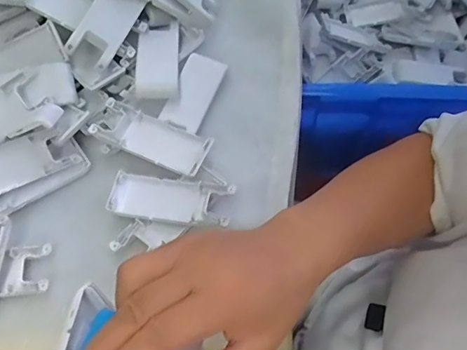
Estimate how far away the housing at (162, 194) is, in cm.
39.8
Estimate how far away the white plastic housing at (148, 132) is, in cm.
42.1
